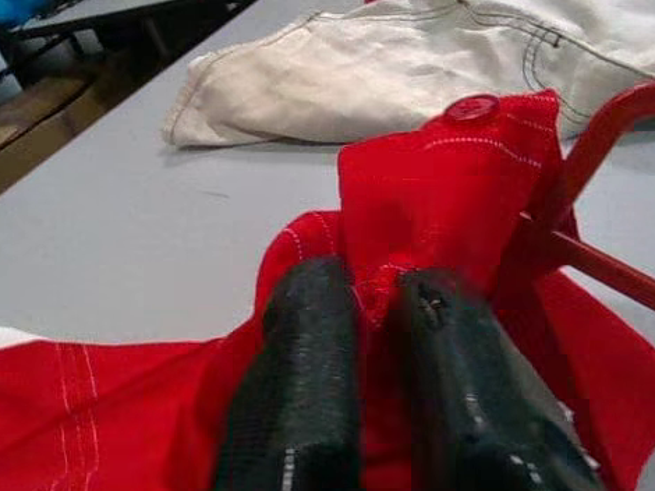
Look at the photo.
Seen from the camera, point x=357, y=293 lies at a depth of nine centimetres.
The range from the camera to the red shirt at x=461, y=202 is ten centimetres.
The distance from the camera to point x=153, y=191 comes out to forty-six centimetres.
Point x=21, y=408 sits thirty centimetres from the camera.
The camera sees point x=502, y=207 at a depth of eleven centimetres.
In this image, the depth of point x=431, y=297 is roughly eight centimetres.
Point x=162, y=413 sits twenty-seven centimetres from the camera.
